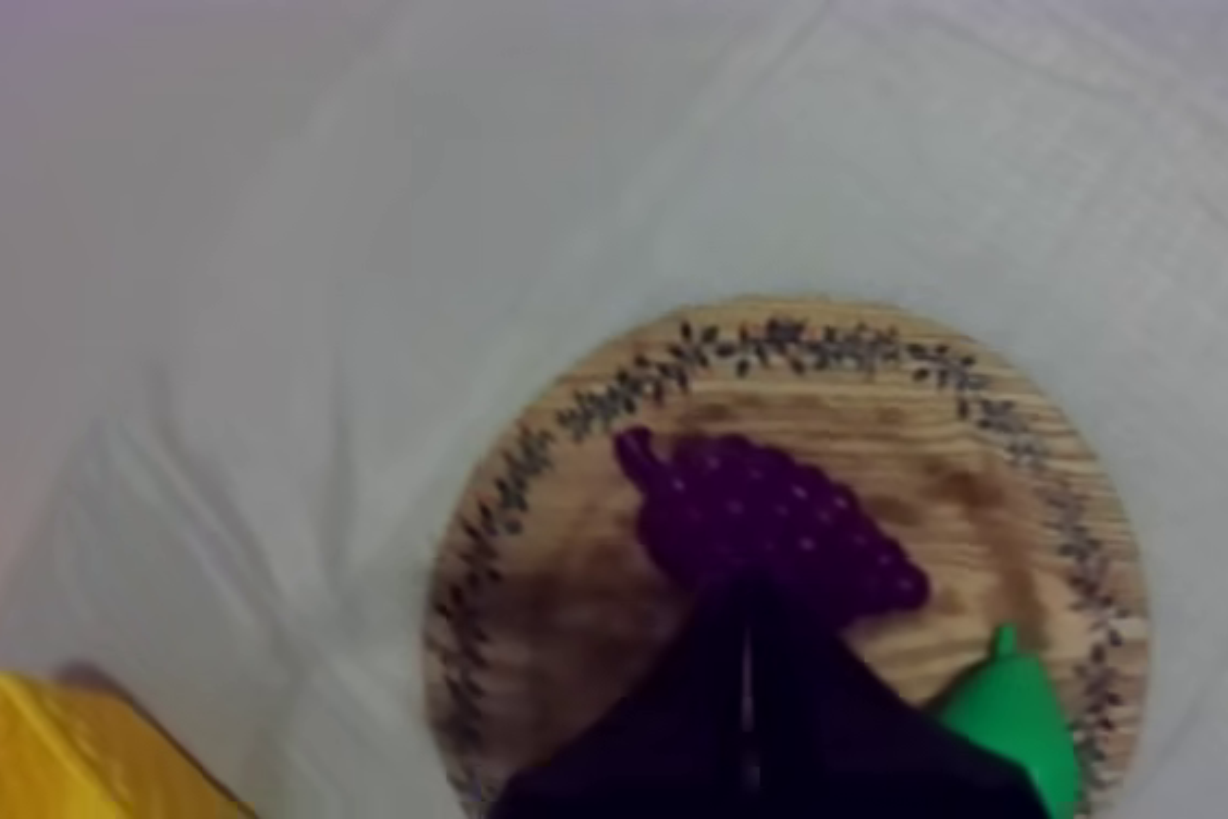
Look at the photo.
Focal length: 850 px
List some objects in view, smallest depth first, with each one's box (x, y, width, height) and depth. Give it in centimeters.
- green toy pear: [936, 625, 146, 194], 29.7 cm
- purple toy grapes: [614, 427, 316, 200], 31.4 cm
- round wooden board: [425, 298, 725, 519], 36.6 cm

